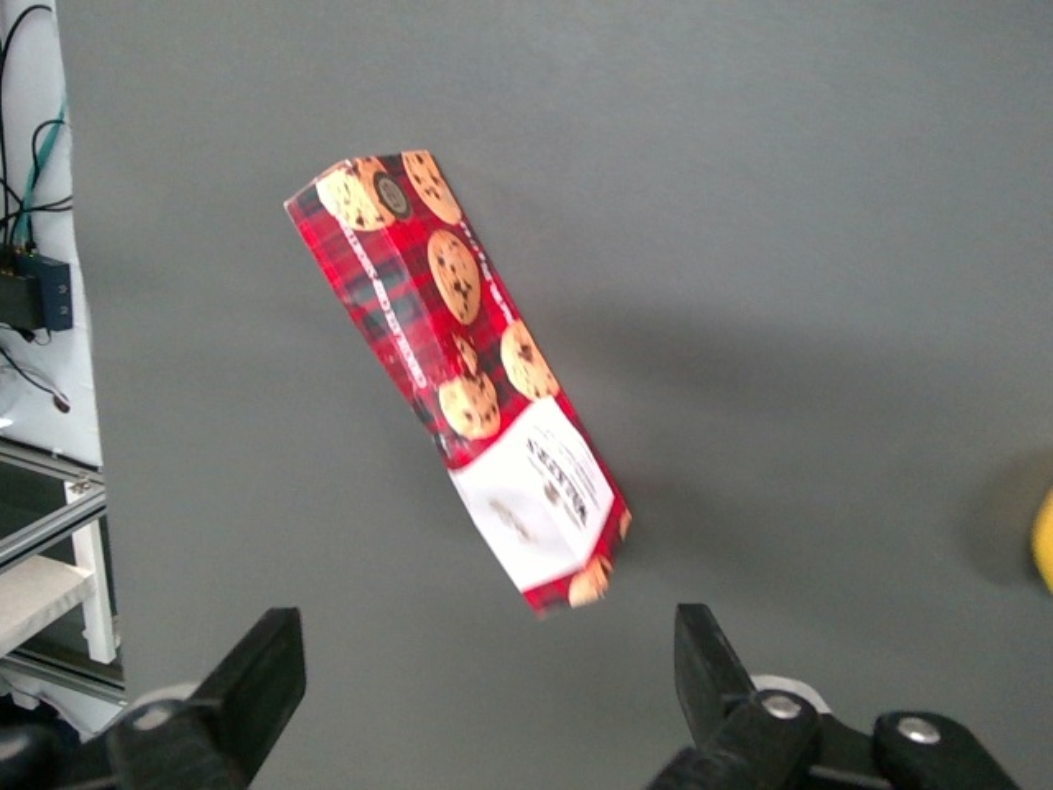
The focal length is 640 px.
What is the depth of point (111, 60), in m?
0.386
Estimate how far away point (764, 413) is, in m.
0.360
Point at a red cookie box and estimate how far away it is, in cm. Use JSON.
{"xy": [461, 371], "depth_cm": 30.4}
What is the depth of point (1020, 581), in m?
0.357
